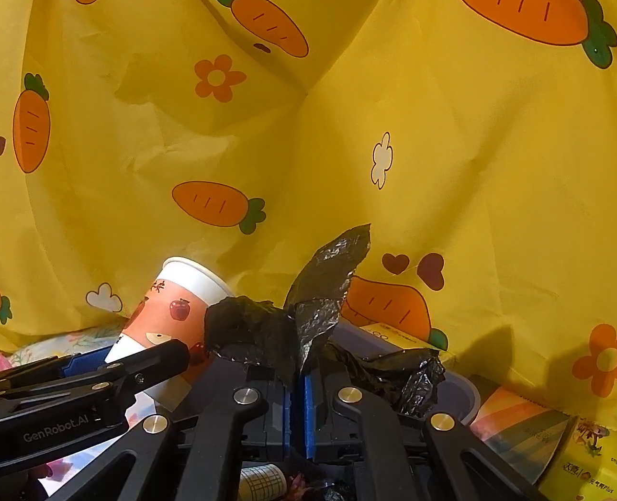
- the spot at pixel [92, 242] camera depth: 15 inches.
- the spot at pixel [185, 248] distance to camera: 20 inches.
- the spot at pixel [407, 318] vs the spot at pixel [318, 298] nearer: The spot at pixel [318, 298].
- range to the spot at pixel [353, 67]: 14 inches.
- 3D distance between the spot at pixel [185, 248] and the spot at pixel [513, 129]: 20 inches.
